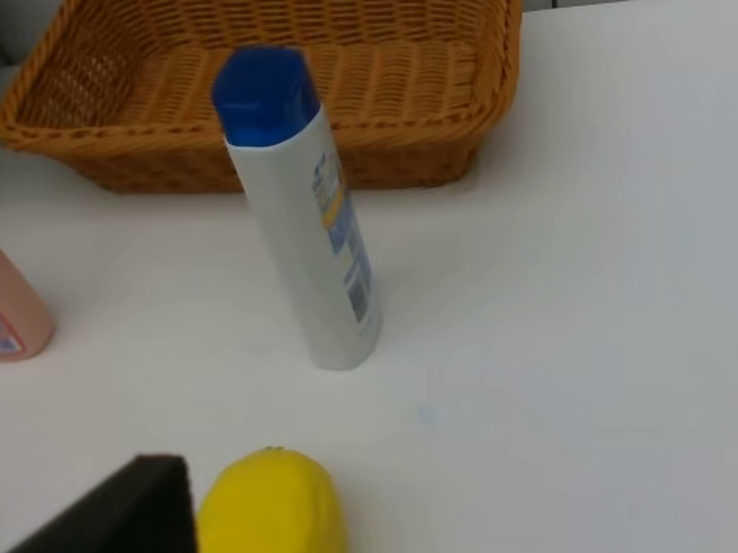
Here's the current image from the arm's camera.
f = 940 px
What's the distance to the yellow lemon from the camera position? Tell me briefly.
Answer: About 35.7 centimetres from the camera.
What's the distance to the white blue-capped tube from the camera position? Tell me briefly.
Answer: About 39.4 centimetres from the camera.
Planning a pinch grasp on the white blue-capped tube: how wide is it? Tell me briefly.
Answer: About 4.2 centimetres.
